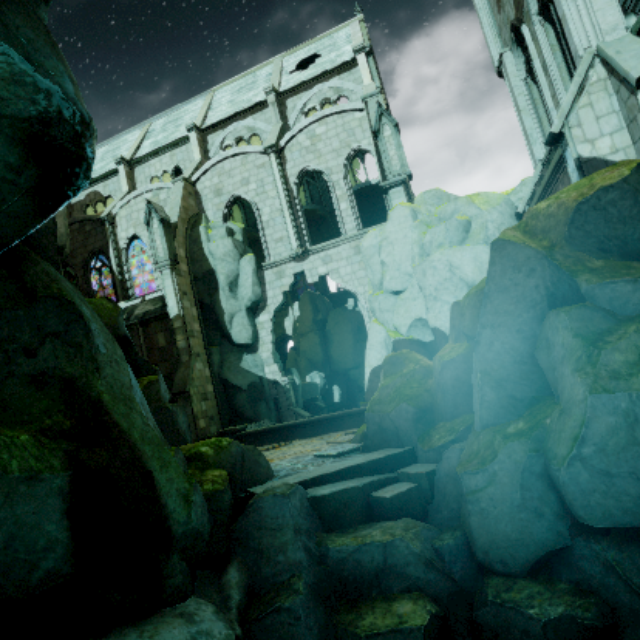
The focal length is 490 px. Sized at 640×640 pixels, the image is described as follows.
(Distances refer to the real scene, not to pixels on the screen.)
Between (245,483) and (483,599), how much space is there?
16.3 ft

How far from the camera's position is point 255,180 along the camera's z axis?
2864cm

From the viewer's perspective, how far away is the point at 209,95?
38176mm

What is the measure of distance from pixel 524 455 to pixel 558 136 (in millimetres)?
7557

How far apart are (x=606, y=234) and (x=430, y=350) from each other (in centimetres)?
1088

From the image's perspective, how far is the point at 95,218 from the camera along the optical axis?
1229 inches

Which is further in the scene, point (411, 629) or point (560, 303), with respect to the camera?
point (560, 303)

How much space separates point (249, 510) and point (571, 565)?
16.1 ft

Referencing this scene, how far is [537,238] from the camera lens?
9.68 meters

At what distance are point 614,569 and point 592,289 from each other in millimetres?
4015

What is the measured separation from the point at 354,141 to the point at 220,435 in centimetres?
1710

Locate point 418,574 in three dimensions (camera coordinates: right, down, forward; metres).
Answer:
(1.54, 4.12, 8.22)

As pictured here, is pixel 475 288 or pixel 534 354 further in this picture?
pixel 475 288

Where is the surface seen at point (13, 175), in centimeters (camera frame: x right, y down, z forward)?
(-380, -179, 570)

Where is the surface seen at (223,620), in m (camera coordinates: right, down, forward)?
(-1.30, 4.00, 6.39)

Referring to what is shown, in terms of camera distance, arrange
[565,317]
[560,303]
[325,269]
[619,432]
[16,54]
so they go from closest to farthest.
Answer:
[16,54] → [619,432] → [565,317] → [560,303] → [325,269]

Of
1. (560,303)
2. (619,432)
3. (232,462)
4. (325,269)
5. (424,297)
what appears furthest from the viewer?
(325,269)

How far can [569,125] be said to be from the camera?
11.5m

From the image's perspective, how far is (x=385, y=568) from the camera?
8246mm

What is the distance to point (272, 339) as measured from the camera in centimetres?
2771

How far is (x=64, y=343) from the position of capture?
7424mm

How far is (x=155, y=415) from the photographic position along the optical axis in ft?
34.8
